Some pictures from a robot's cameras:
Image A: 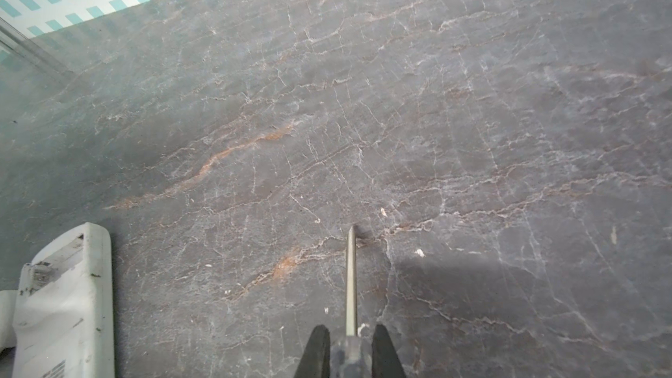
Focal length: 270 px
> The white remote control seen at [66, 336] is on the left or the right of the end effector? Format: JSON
{"estimate": "left"}
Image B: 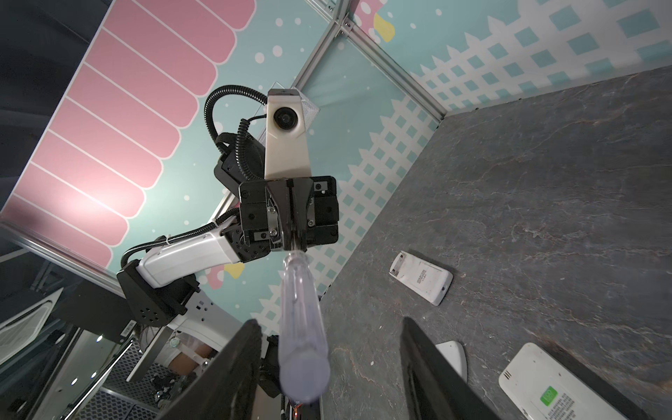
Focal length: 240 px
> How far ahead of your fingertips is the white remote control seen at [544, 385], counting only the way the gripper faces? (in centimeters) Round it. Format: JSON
{"estimate_cm": 6}
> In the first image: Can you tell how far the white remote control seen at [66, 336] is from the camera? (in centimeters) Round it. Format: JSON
{"estimate_cm": 16}
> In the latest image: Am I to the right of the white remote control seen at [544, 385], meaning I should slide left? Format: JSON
{"estimate": false}
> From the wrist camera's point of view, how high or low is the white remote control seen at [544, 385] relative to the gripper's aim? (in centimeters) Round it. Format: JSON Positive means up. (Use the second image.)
{"up_cm": -15}
